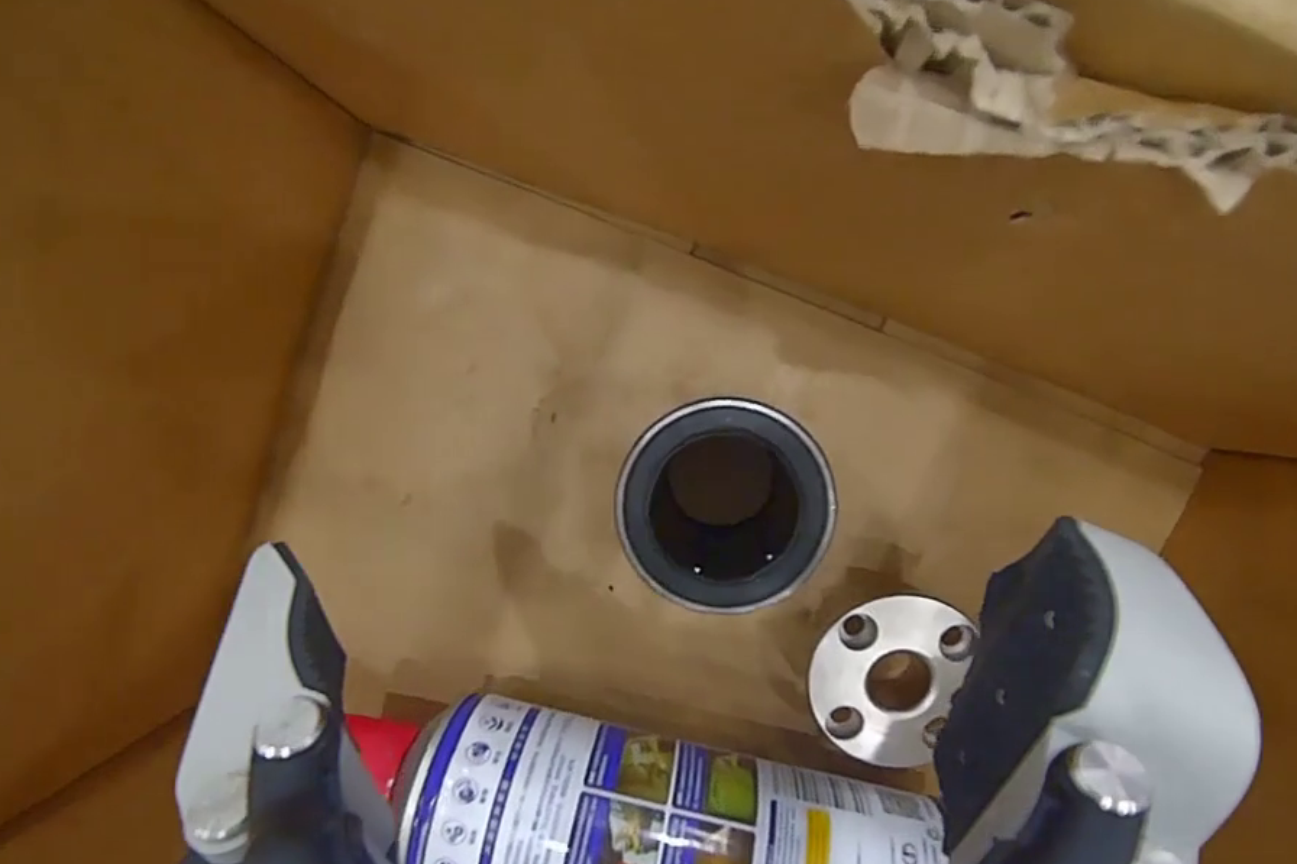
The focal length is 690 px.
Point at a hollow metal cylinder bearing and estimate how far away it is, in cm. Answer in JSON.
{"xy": [888, 669], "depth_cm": 21.4}
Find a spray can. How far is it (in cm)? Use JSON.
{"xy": [546, 824], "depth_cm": 18.8}
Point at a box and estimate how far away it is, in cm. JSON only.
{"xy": [225, 165], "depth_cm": 16.7}
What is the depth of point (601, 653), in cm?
24.4
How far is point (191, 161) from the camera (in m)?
0.157
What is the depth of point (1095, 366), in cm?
17.6
